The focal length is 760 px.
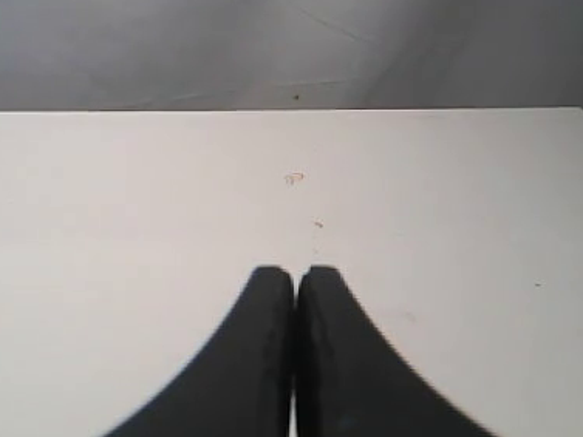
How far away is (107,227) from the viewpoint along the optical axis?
0.528 meters

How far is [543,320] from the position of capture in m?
0.455

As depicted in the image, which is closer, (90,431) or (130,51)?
(90,431)

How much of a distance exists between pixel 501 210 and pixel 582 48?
0.546m

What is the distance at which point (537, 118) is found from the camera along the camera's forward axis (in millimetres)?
698

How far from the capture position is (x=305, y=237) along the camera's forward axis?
1.712 feet

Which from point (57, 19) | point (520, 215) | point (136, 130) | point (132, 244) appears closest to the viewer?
point (132, 244)

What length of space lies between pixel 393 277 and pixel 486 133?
0.788ft

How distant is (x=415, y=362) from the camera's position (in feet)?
1.385

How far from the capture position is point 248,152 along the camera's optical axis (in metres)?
0.628

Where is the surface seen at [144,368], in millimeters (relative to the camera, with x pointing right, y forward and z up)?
(-78, 413, -79)

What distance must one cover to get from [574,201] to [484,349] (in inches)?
7.61

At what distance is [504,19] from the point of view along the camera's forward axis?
97.1 centimetres

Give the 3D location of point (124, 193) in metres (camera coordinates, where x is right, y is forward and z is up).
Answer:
(-0.124, 0.566, 0.019)

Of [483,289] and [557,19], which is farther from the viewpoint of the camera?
[557,19]

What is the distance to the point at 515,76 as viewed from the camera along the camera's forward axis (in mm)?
1015

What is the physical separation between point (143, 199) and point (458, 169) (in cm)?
24.9

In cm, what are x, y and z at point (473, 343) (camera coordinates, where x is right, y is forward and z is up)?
(10.1, 43.5, -6.9)

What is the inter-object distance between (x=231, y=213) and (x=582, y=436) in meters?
0.268

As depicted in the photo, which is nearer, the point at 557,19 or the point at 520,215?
the point at 520,215

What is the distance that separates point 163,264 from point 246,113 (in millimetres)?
242

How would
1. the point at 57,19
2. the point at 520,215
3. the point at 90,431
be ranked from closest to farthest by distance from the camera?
the point at 90,431
the point at 520,215
the point at 57,19

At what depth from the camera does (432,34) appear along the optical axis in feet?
3.194
